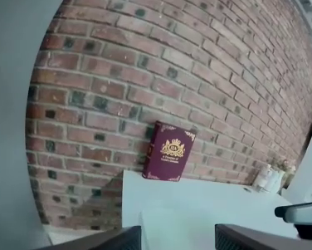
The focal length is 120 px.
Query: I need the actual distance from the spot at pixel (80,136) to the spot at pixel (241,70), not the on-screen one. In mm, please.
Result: ~725 mm
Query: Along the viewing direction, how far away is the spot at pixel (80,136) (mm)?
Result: ~419 mm
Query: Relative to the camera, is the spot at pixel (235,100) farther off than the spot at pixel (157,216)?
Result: yep
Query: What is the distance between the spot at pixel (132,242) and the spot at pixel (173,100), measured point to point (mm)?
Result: ~456 mm
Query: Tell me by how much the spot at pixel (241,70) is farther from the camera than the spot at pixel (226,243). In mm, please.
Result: ~469 mm
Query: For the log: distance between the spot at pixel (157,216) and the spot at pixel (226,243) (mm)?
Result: ~278 mm
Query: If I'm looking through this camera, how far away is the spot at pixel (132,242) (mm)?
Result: ~58 mm
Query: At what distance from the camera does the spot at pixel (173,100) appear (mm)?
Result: ~474 mm
